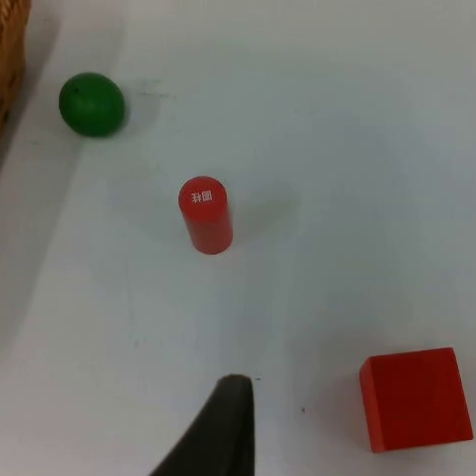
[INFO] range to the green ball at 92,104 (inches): 16.4
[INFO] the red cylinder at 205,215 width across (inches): 1.0
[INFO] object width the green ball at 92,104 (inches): 1.8
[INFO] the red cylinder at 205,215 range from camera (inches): 14.1
